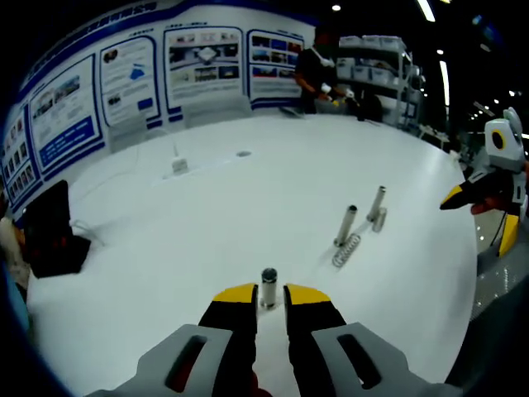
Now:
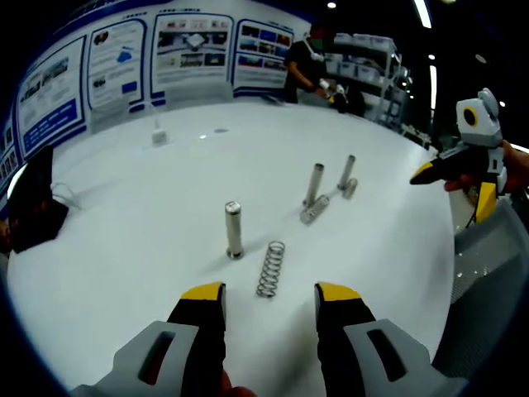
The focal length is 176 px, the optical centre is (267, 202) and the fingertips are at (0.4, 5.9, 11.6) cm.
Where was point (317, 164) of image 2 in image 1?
[351, 206]
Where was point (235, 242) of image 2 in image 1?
[270, 299]
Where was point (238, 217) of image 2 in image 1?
[275, 283]
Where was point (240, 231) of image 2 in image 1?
[275, 293]
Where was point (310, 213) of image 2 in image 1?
[342, 256]
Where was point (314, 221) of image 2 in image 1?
[346, 261]
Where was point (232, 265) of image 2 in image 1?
[266, 314]
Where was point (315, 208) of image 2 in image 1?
[346, 248]
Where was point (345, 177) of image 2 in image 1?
[374, 209]
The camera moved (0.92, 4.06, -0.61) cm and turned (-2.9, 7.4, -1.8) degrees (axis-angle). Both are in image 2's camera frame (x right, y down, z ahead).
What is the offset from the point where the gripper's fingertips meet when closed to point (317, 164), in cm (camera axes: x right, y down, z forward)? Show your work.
Same point in image 1: (351, 206)
Lens distortion: too large to triangulate
Depth ≈ 19.1 cm
Right of the camera ≈ 5.8 cm
Down from the camera ≈ -4.4 cm
From the fingertips = (right, down, depth) - fingertips = (5.8, -4.4, 19.1) - (0.4, 5.9, 11.6) = (5.4, -10.3, 7.5) cm
Is that point where the fingertips would close? no
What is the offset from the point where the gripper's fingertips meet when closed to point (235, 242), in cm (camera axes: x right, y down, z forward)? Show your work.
Same point in image 1: (270, 299)
Lens distortion: too large to triangulate
Depth ≈ 13.9 cm
Right of the camera ≈ -2.6 cm
Down from the camera ≈ 3.3 cm
From the fingertips = (right, down, depth) - fingertips = (-2.6, 3.3, 13.9) - (0.4, 5.9, 11.6) = (-3.0, -2.6, 2.3) cm
Is that point where the fingertips would close? no
